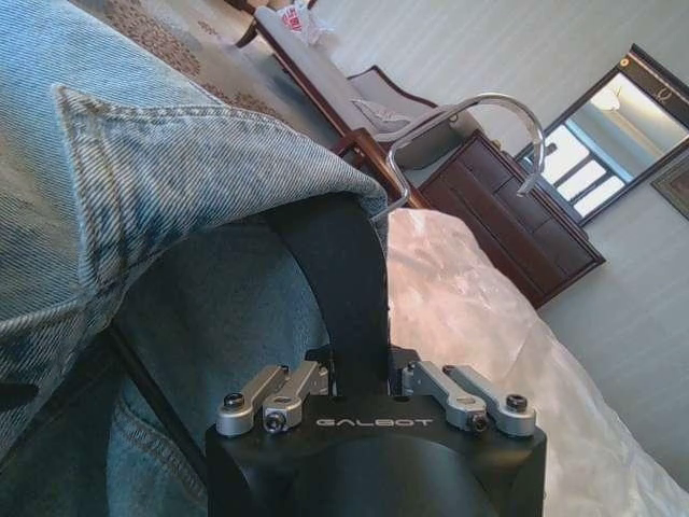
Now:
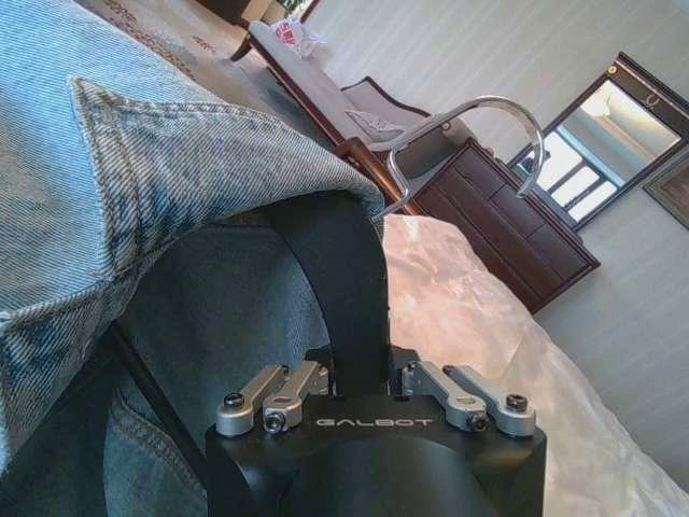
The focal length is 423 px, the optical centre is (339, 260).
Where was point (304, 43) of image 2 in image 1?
[310, 30]
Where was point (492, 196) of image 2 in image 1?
[498, 189]
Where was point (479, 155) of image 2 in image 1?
[486, 148]
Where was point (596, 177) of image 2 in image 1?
[603, 171]
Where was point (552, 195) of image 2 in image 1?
[558, 189]
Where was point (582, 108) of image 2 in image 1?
[592, 101]
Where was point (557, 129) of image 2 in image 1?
[565, 123]
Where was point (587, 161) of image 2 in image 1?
[594, 155]
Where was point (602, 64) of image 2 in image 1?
[614, 56]
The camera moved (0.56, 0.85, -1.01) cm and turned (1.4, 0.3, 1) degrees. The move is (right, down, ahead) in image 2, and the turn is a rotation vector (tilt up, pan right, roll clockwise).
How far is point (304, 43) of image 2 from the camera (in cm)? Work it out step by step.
Same point in image 1: (310, 30)
Lens distortion: small
Without the rotation = (310, 30) rotated by (-1.4, -0.3, -1) degrees = (304, 44)
Parallax in y = 44 - 43 = 1 px, too small to triangulate
Estimated depth ~ 335.8 cm
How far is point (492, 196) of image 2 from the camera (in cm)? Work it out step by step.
Same point in image 1: (498, 189)
Lens distortion: small
Without the rotation = (498, 189) rotated by (-1.4, -0.3, -1) degrees = (494, 197)
Parallax in x = 494 - 492 = 2 px, too small to triangulate
Estimated depth ~ 277.3 cm
